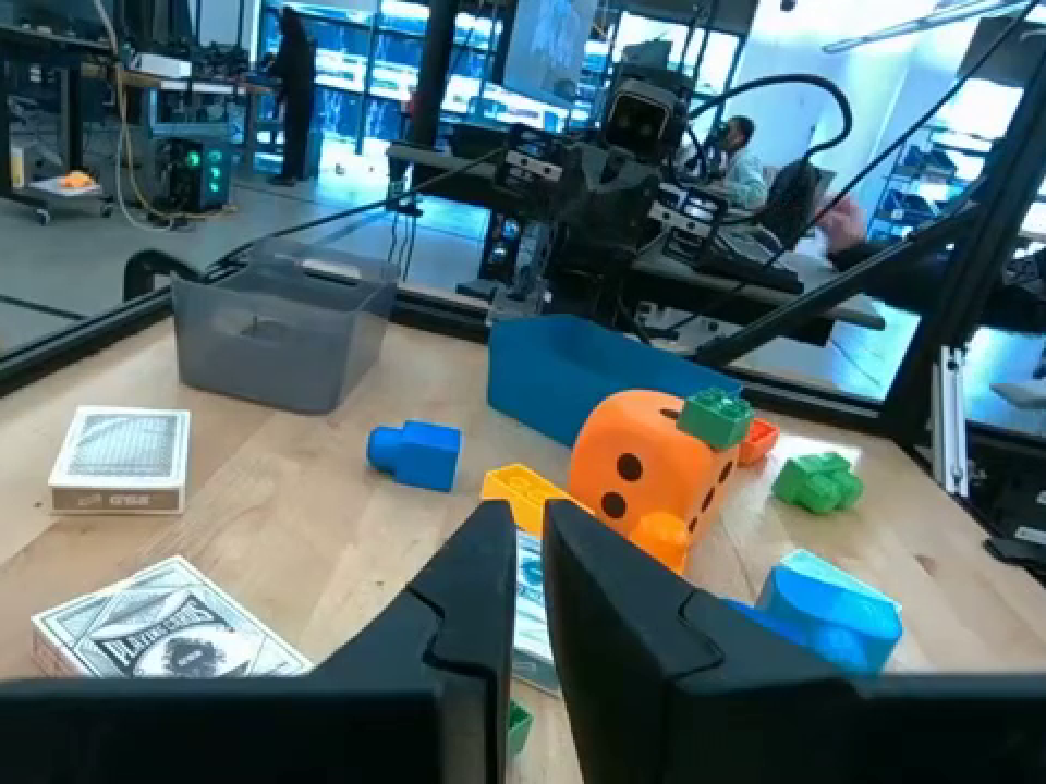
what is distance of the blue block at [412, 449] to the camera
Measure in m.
~0.448m.
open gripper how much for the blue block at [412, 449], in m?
~0.041m.
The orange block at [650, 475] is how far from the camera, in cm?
~40.8cm.
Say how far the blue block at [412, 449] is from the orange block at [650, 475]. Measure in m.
~0.146m.
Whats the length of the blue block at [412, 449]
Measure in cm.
~5.7cm.
